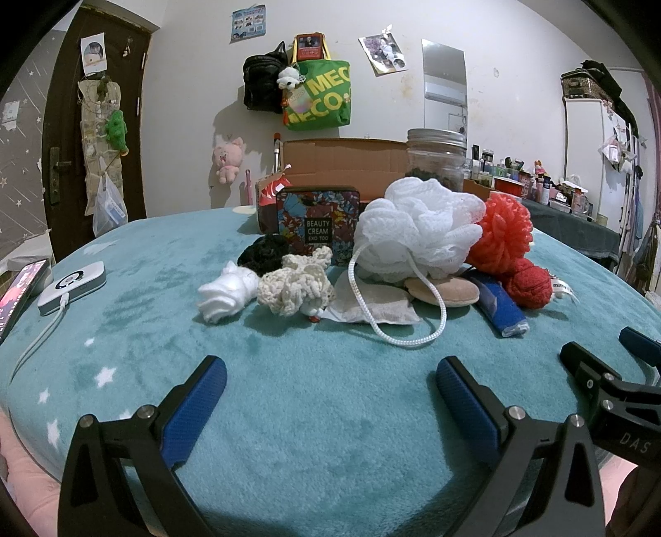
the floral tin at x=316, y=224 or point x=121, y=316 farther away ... floral tin at x=316, y=224
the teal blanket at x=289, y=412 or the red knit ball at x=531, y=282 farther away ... red knit ball
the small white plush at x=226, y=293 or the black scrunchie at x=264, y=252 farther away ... black scrunchie
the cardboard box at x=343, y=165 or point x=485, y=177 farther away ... point x=485, y=177
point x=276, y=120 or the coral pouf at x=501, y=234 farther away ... point x=276, y=120
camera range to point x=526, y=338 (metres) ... 0.122
